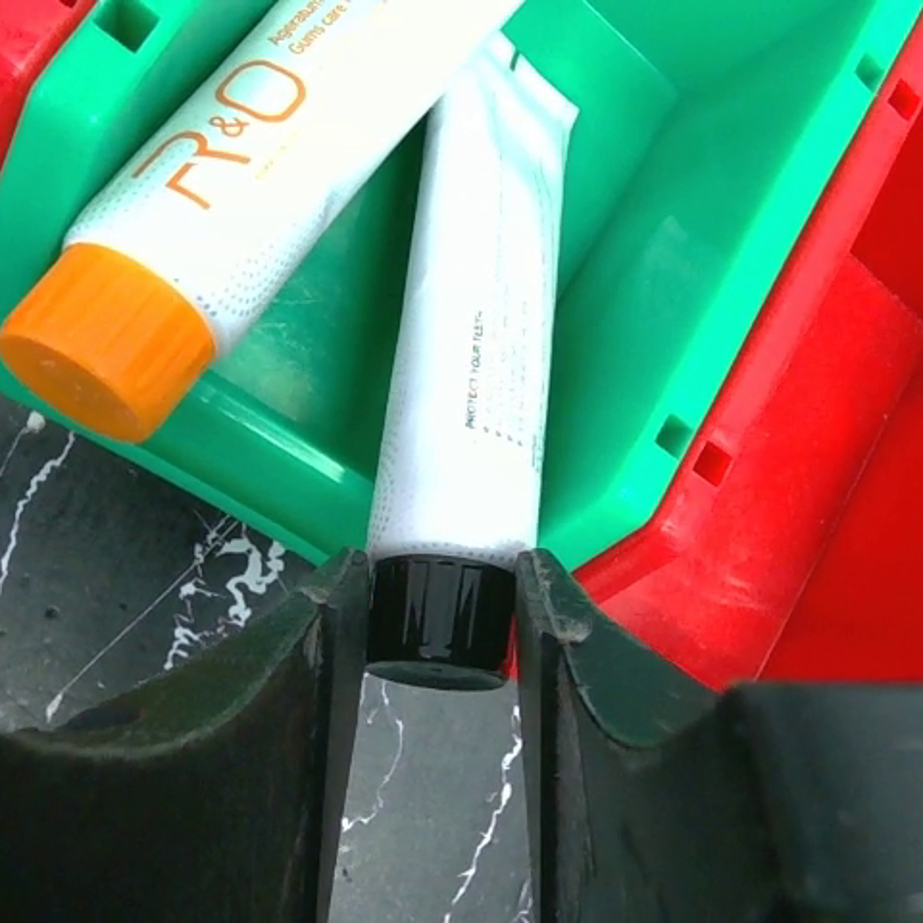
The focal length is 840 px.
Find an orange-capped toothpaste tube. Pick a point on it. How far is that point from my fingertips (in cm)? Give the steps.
Where the fingertips would meet: pixel (438, 569), depth ≈ 14.9 cm
Orange-capped toothpaste tube: pixel (189, 241), depth ≈ 13.1 cm
Ahead = object depth - fingertip depth = 13.1 - 14.9 = -1.8 cm
Right of the fingertips ≈ -3.8 cm
Down from the fingertips ≈ -5.4 cm
Distance = √(ahead² + right² + down²) = √((-1.8)² + (-3.8)² + (-5.4)²) = 6.8 cm
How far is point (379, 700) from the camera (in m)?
0.219
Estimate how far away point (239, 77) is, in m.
0.143
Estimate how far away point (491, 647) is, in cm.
13.6
